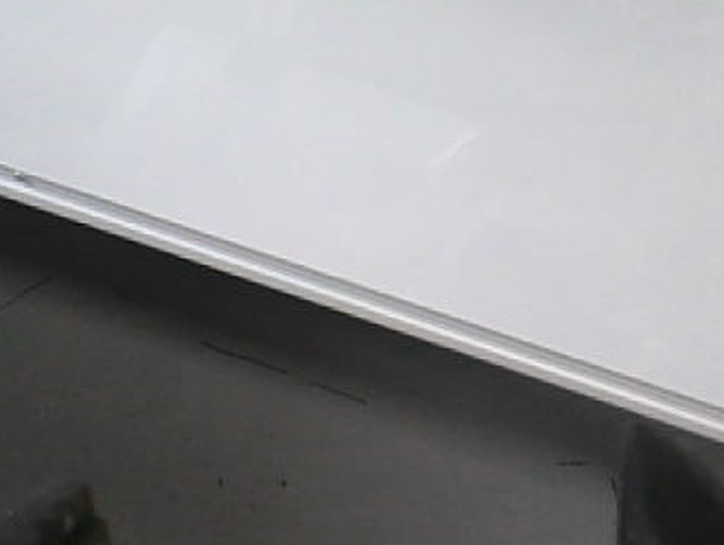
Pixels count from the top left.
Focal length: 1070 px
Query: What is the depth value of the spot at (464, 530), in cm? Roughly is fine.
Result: About 114 cm
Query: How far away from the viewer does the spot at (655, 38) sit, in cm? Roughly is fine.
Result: About 41 cm
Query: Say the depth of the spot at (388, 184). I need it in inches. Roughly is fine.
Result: About 19 in
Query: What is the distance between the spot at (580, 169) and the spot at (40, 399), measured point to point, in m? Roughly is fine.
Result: About 0.88 m
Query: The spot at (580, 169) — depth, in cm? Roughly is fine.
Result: About 45 cm
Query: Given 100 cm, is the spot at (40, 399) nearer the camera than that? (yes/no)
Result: No
